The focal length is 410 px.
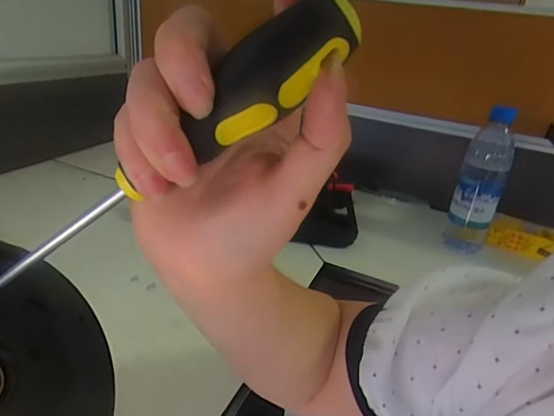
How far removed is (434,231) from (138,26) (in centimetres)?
76.6

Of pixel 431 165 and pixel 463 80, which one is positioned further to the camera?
pixel 431 165

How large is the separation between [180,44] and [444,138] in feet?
2.25

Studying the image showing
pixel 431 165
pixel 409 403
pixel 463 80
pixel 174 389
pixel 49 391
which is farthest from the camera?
pixel 431 165

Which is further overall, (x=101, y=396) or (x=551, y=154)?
(x=551, y=154)

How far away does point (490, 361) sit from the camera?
22.9cm

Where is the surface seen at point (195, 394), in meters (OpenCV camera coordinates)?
(-0.070, 0.159, 0.352)

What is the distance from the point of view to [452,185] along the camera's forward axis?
73.9 centimetres

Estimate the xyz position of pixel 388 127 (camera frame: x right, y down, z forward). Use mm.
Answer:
(204, -148, 754)

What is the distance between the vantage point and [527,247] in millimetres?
643

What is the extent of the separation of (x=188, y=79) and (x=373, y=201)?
2.311ft

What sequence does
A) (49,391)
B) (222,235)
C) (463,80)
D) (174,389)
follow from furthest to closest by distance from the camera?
(463,80)
(174,389)
(49,391)
(222,235)

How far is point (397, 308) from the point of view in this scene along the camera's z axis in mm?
284

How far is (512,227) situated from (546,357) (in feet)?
1.64

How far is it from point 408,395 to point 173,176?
221mm

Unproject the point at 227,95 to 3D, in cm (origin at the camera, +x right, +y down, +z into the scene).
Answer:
(-1.8, -4.0, 14.6)

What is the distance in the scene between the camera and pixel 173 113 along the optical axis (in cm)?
14.3

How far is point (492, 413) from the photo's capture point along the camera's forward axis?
0.23 meters

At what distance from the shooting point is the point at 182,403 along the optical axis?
0.35 metres

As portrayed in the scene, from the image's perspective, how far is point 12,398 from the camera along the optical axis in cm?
20.9

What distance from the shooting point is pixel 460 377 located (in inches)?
9.50

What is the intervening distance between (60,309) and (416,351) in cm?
22.8

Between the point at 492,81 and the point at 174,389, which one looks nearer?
the point at 174,389
